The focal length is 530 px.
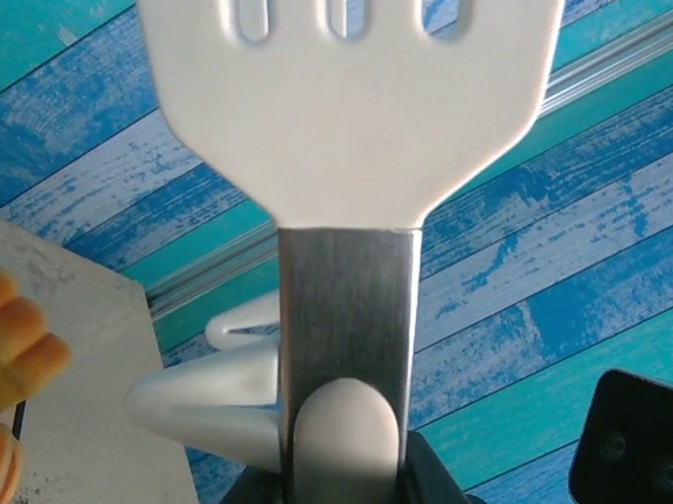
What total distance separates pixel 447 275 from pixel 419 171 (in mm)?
604

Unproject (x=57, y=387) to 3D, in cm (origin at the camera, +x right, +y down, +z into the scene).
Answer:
(-25.5, 12.4, 47.7)

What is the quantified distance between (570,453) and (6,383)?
52.5cm

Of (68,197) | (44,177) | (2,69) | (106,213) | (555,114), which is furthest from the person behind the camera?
(555,114)

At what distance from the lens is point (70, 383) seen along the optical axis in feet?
1.624

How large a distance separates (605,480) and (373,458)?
0.349ft

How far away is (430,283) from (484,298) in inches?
2.74

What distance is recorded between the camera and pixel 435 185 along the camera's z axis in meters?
0.076

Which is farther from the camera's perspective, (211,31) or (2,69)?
(2,69)

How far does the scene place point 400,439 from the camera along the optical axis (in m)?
0.081

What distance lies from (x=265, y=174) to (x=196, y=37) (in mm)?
20

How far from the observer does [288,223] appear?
0.251ft

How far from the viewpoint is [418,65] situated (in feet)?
0.241

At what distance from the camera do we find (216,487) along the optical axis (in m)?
0.650

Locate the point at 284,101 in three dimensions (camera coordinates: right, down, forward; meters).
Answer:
(-0.007, -0.021, 0.074)

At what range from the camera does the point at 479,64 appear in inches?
2.90

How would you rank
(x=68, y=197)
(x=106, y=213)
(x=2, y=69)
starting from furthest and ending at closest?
1. (x=106, y=213)
2. (x=68, y=197)
3. (x=2, y=69)

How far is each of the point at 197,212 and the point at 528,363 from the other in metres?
0.432

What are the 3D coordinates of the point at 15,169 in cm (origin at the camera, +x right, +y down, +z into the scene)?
(-30.2, -7.8, 50.1)

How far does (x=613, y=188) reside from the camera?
63.8 cm

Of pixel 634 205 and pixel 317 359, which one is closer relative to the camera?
pixel 317 359

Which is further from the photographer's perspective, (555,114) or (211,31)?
(555,114)

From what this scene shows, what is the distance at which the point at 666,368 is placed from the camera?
21.58 inches
